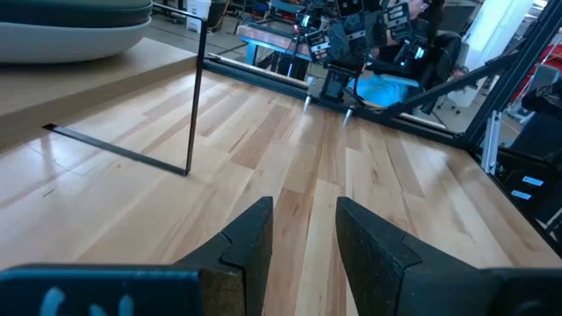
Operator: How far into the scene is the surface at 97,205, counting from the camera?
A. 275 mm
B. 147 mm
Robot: A
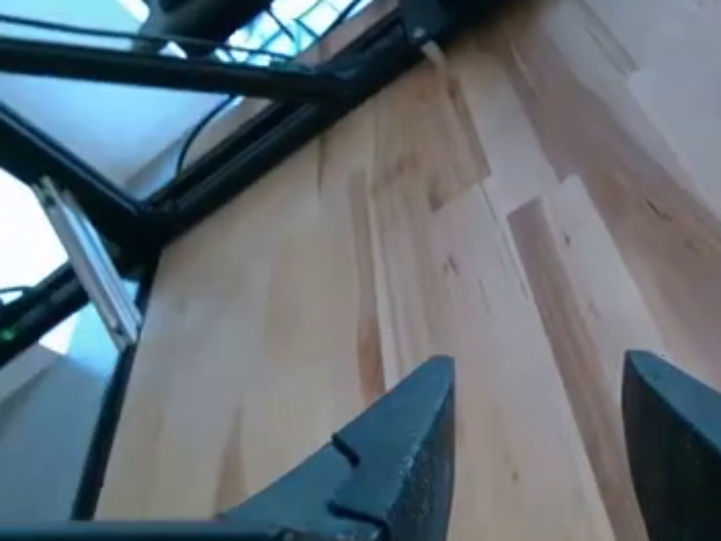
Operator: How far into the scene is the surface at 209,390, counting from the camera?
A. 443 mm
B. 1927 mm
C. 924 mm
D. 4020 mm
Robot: A
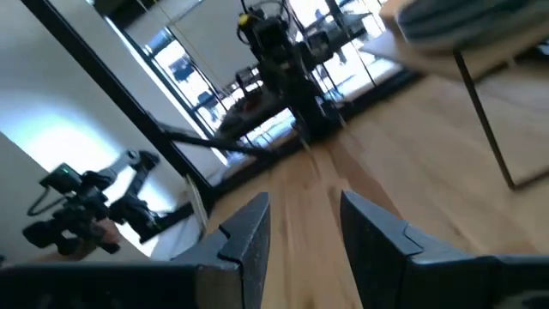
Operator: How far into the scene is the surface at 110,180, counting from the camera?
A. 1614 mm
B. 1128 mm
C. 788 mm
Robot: C
